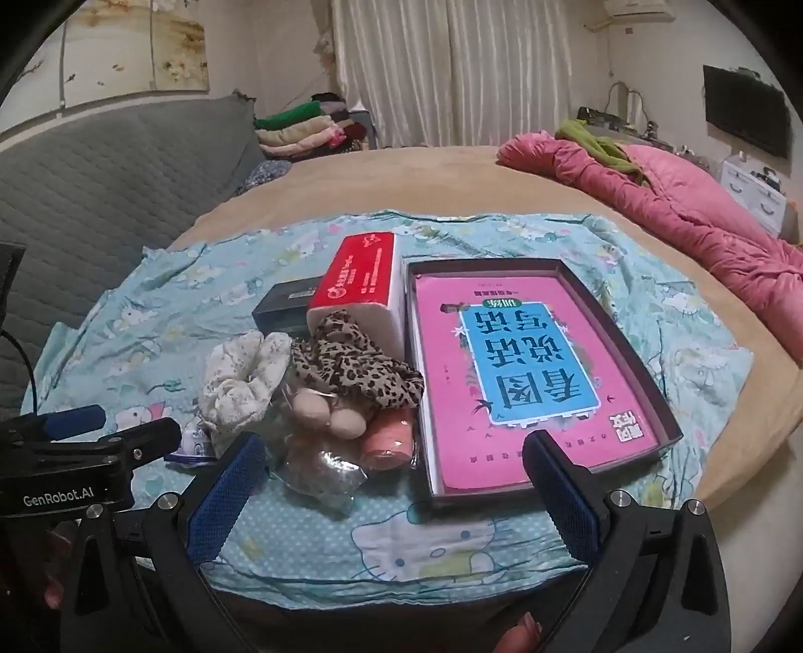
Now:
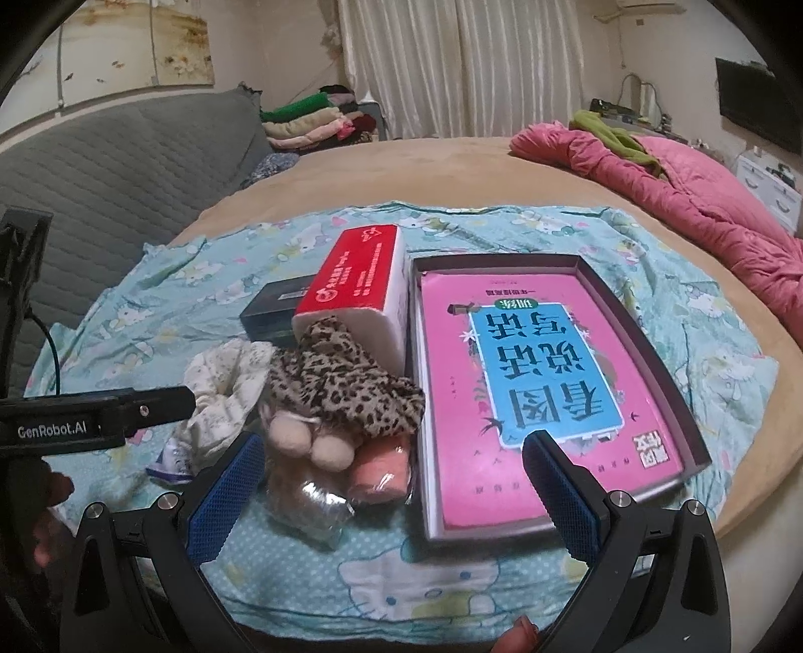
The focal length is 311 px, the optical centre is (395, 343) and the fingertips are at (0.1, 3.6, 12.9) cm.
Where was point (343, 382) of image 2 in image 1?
[356, 363]
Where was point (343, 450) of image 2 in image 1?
[357, 420]
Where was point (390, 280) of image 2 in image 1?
[391, 280]
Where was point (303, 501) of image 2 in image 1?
[321, 468]
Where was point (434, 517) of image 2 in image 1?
[435, 484]
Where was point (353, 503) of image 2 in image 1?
[365, 469]
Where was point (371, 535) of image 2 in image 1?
[380, 502]
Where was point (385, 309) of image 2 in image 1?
[389, 305]
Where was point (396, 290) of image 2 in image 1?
[396, 289]
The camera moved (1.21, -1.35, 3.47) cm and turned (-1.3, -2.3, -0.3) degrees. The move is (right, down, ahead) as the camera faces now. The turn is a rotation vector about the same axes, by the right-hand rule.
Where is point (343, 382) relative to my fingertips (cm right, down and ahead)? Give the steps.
Same point in image 1: (356, 363)
Lens distortion: small
With the camera's turn undone = (356, 363) rotated by (1.3, 2.3, 0.3) degrees = (369, 356)
Disparity in x = 369 - 343 = 26 px
Pixels from centre = 369 - 395 = -26 px
Depth = (focal length · move right - pixels from centre · move ahead) / disparity = (311 · 1.21 - (-26) · 3.47) / 26 = (376.31 - (-90.22)) / 26 = 466.53 / 26 = 17.9 cm
Right of the camera = (x - centre x) · depth / focal length = (343 - 395) · 17.9 / 311 = -3.0 cm
Down from the camera = (y - centre y) · depth / focal length = (382 - 343) · 17.9 / 311 = 2.2 cm
From the fingertips = (right, down, depth) - fingertips = (-3.0, 2.2, 17.9) - (0.1, 3.6, 12.9) = (-3.1, -1.4, 5.0) cm
Between the fingers? no
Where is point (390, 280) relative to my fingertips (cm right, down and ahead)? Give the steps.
Same point in image 1: (391, 280)
Lens distortion: small
With the camera's turn undone = (391, 280) rotated by (1.3, 2.3, 0.3) degrees = (404, 273)
Disparity in x = 404 - 390 = 14 px
Pixels from centre = 404 - 395 = 9 px
Depth = (focal length · move right - pixels from centre · move ahead) / disparity = (311 · 1.21 - 9 · 3.47) / 14 = (376.31 - 31.23) / 14 = 345.08 / 14 = 24.6 cm
Right of the camera = (x - centre x) · depth / focal length = (390 - 395) · 24.6 / 311 = -0.4 cm
Down from the camera = (y - centre y) · depth / focal length = (280 - 343) · 24.6 / 311 = -5.0 cm
From the fingertips = (right, down, depth) - fingertips = (-0.4, -5.0, 24.6) - (0.1, 3.6, 12.9) = (-0.5, -8.6, 11.7) cm
Between the fingers? no
